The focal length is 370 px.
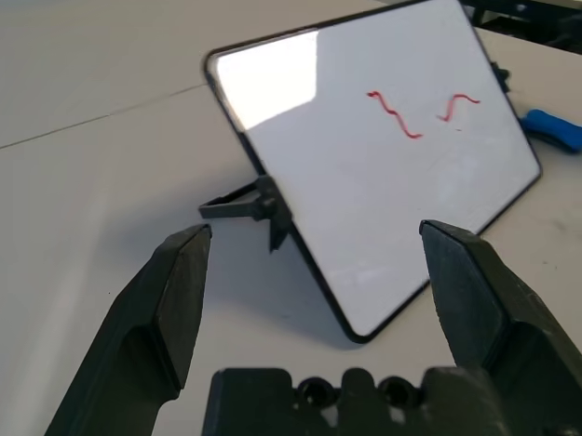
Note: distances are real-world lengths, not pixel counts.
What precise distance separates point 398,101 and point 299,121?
0.052 meters

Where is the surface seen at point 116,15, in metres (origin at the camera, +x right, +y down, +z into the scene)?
(-0.181, -0.212, 0.383)

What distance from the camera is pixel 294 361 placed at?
4.84 inches

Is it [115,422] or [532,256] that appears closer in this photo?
[115,422]

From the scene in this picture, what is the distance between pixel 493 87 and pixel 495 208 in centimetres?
6.7

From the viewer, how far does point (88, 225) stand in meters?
0.170

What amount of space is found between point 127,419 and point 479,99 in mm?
196

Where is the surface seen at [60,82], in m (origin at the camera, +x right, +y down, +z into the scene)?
(-0.173, -0.102, 0.274)

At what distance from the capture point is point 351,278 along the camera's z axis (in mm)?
125

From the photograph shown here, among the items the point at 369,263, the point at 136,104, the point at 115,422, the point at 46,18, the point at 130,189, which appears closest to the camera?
the point at 115,422

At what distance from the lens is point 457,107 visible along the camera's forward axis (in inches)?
6.84

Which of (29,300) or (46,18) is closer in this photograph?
(29,300)

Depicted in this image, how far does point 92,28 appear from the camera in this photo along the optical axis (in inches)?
13.93

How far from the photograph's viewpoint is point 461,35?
0.609ft

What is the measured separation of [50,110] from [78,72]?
0.189 ft

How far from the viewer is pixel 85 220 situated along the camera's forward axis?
0.564 feet

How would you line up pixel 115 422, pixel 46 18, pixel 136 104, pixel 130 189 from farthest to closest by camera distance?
pixel 46 18
pixel 136 104
pixel 130 189
pixel 115 422

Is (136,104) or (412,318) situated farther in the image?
(136,104)

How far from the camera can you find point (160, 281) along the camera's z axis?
7.4 cm

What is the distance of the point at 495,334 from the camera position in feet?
0.197

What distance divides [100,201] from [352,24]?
0.142 metres

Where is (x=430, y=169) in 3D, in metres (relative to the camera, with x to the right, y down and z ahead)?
(0.059, -0.020, 0.156)

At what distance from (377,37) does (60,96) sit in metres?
0.224
